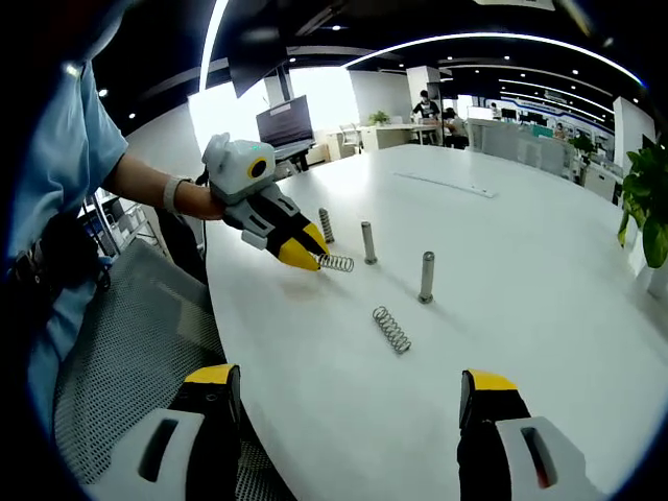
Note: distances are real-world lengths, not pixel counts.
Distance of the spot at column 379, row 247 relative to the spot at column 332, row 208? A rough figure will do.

0.20 m

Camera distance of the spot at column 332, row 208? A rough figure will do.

0.48 m

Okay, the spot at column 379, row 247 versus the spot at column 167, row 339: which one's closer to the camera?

the spot at column 167, row 339

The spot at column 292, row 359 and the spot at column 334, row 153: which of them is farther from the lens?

the spot at column 334, row 153

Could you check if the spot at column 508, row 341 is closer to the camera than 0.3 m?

yes

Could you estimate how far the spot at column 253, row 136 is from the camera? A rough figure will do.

3.40 m

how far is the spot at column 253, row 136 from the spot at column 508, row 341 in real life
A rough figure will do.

4.51 m

